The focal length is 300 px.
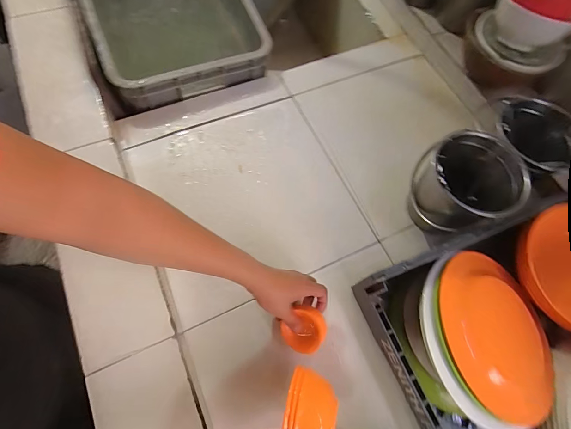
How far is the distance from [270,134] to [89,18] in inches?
18.35

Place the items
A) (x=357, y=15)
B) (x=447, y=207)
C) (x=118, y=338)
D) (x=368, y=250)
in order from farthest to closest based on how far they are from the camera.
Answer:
(x=357, y=15) → (x=368, y=250) → (x=447, y=207) → (x=118, y=338)

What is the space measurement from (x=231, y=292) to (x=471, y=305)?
388 mm

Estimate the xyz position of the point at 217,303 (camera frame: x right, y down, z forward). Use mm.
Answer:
(-118, 156, 530)

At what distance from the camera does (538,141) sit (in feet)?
1.82

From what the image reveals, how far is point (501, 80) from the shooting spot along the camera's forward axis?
0.69 m

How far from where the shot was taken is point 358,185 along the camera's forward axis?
636 mm

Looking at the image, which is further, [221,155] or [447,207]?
[221,155]

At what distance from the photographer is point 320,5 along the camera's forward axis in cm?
101.0

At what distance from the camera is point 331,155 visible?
0.66 m

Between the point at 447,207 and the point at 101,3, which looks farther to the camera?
the point at 101,3

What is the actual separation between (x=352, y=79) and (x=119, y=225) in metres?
0.66

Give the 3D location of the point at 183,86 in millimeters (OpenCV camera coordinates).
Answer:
(-228, -284, 675)

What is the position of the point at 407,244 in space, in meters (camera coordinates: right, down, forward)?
(0.241, 0.059, 0.597)

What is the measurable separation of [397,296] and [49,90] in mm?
800

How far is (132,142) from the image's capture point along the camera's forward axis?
653mm

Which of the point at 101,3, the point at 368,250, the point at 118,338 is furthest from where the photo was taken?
the point at 101,3

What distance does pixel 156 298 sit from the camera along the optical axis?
1.623 ft

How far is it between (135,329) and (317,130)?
1.724 ft

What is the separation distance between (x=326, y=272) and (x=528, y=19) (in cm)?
62.4

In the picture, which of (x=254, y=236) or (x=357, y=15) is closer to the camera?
(x=254, y=236)

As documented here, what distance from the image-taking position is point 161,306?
1.613 feet

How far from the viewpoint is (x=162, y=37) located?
807mm
